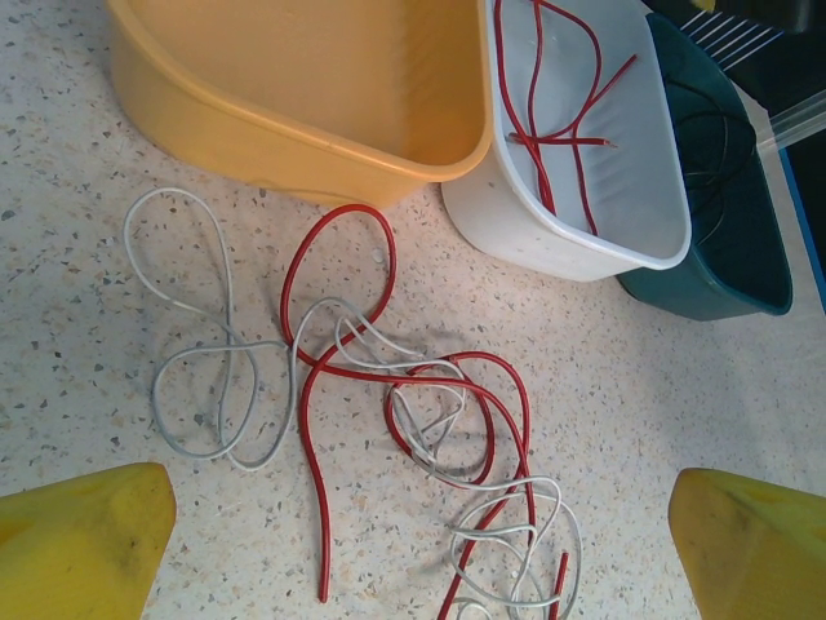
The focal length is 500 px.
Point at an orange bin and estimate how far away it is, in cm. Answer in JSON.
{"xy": [298, 142], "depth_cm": 18.0}
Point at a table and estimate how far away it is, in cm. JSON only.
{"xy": [78, 155], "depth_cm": 19.1}
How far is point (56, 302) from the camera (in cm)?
17.3
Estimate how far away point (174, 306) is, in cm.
19.5
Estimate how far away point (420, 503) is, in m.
0.231
